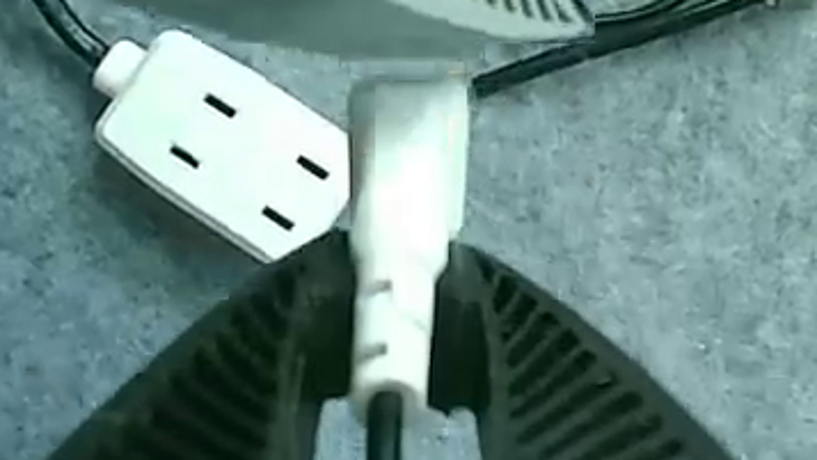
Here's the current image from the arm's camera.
how long is the outlet socket actually, not in the image
approximately 4.8 cm

From this photo, how wide is the outlet socket?
approximately 2.9 cm

What distance separates the white plug at pixel (401, 197) from the outlet socket at pixel (218, 136)?
approximately 8.8 cm

